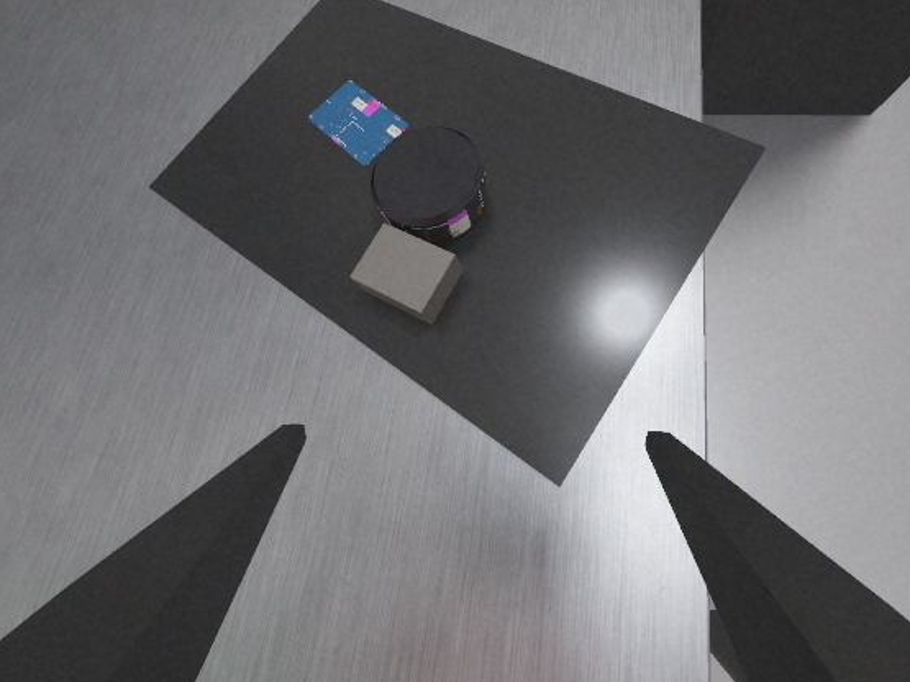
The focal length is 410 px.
fingertips to the can at (430, 184) = 209 mm
the block at (407, 272) sideways distance from gripper = left 47 mm
the card at (358, 122) offset from fingertips = left 105 mm, up 99 mm, forward 296 mm
